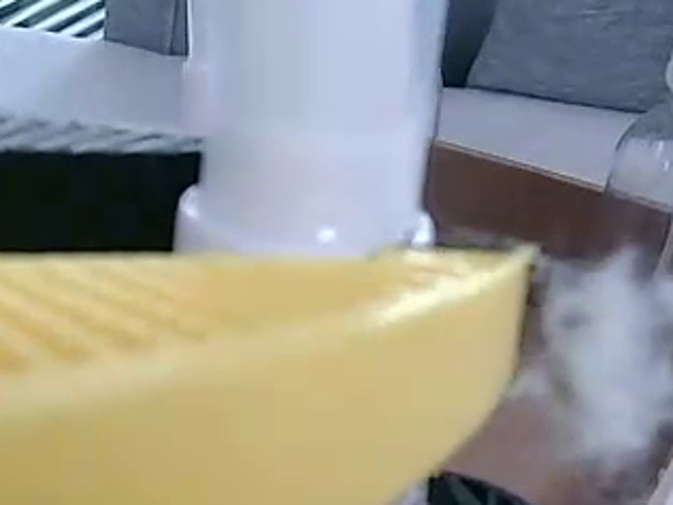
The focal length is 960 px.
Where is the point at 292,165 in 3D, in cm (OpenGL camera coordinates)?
(-0.4, 0.7, -8.2)

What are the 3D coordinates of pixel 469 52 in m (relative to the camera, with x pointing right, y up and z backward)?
(0.066, 0.098, -0.485)

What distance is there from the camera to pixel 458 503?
0.11 metres

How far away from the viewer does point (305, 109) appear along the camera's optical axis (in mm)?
81

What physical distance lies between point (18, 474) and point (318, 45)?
0.04 meters

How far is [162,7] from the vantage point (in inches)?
19.85

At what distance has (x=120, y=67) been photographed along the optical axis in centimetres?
53.4

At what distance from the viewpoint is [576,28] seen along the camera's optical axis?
0.45 metres

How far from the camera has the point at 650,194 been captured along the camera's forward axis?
0.27 metres

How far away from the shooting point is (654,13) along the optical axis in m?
0.43

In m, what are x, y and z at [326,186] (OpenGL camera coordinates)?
(-0.001, 0.006, -0.082)

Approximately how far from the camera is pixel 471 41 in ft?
1.58

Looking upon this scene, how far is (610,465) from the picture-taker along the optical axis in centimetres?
27.6
